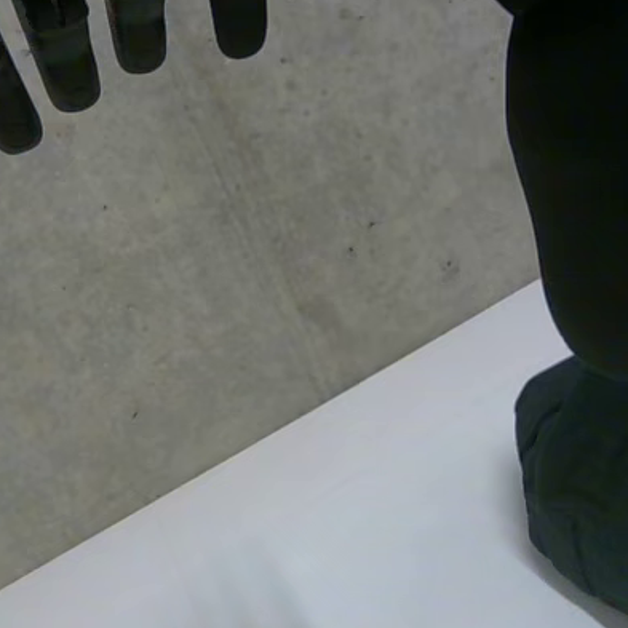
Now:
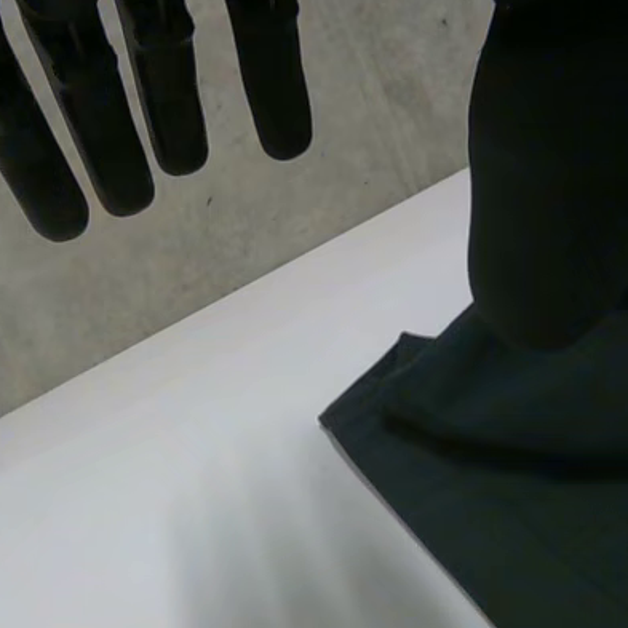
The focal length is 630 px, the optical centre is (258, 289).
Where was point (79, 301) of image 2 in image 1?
[3, 515]
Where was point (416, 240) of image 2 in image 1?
[326, 467]
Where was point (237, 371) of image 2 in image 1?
[156, 618]
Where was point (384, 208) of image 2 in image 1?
[300, 414]
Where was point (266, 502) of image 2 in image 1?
out of view
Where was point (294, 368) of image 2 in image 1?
[210, 624]
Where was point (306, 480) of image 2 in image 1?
out of view
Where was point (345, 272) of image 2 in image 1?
[262, 496]
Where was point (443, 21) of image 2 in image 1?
[350, 249]
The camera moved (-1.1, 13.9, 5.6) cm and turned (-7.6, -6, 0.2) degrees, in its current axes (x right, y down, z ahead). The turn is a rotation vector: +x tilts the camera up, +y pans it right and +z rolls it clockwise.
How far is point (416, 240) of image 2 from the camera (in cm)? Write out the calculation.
Same point in image 1: (326, 467)
Lens distortion: small
Without the rotation = (326, 467) rotated by (7.6, 6, -0.2) degrees = (391, 381)
Shift in y = 381 - 240 = 141 px
Pixels from centre = 381 - 289 = 92 px
Depth = (focal length * move down - pixels from centre * move ahead) / shift = (630 * 13.9 - 92 * 5.6) / 141 = (8757 - 515.2) / 141 = 8241.8 / 141 = 58.5 cm
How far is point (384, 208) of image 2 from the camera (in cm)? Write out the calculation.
Same point in image 1: (300, 414)
Lens distortion: small
Without the rotation = (300, 414) rotated by (7.6, 6, -0.2) degrees = (366, 330)
Shift in y = 330 - 208 = 122 px
Pixels from centre = 330 - 289 = 41 px
Depth = (focal length * move down - pixels from centre * move ahead) / shift = (630 * 13.9 - 41 * 5.6) / 122 = (8757 - 229.6) / 122 = 8527.4 / 122 = 69.9 cm
